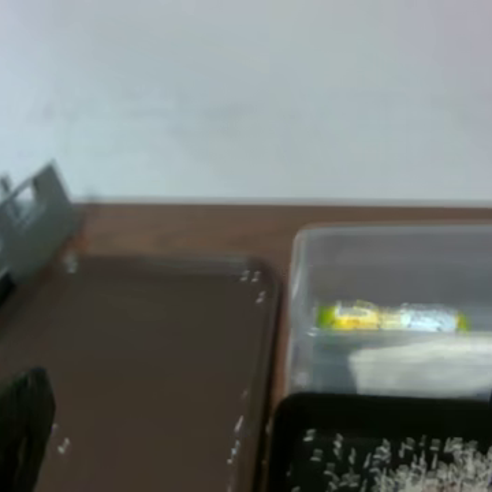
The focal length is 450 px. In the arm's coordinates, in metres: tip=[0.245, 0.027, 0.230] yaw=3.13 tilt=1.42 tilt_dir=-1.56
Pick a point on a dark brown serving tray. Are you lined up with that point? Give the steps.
Dark brown serving tray: at (146, 330)
Going straight down, the gripper lands: below the image
Gap right in the image ≈ -0.149 m
Gap up in the image ≈ 0.268 m
Image right, in the arm's axes = (cos(yaw), sin(yaw)) = (cos(3.13), sin(3.13)) = (-1.000, 0.012)
Image up, in the arm's axes = (-sin(yaw), cos(yaw)) = (-0.012, -1.000)
Move = gap right × image right + gap up × image up = -0.149 × (-1.000, 0.012) + 0.268 × (-0.012, -1.000) = (0.146, -0.270) m
Goal = tip + move = (0.245, 0.027) + (0.146, -0.270) = (0.391, -0.243) m
Length of the move = √(0.146² + (-0.270)²) = 0.307 m
Lined up (within 0.02 m)? 0.307 ≥ 0.02, so no
